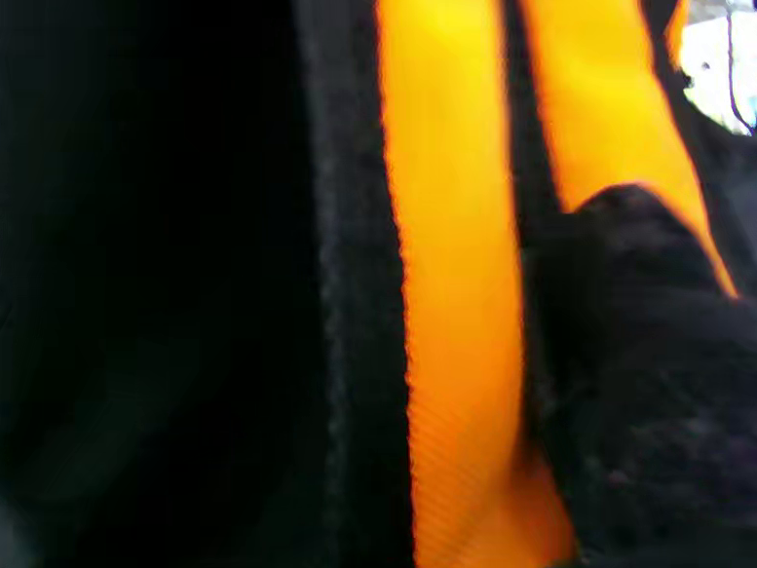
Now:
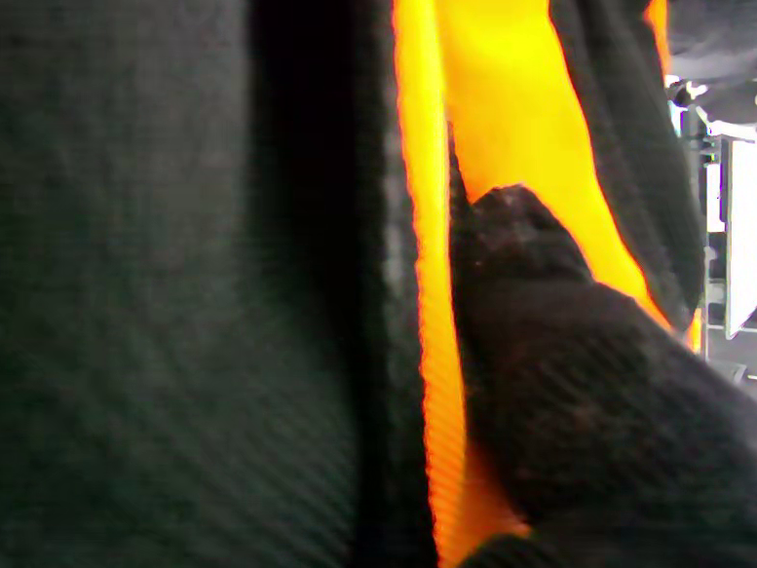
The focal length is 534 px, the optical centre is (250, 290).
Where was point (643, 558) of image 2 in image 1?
on the gripper
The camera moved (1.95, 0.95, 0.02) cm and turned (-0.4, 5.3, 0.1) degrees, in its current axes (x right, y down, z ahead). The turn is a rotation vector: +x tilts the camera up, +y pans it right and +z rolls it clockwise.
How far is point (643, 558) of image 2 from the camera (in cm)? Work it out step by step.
Match in image 1: it moves with the camera, so can't triangulate
Depth ≈ 6.9 cm
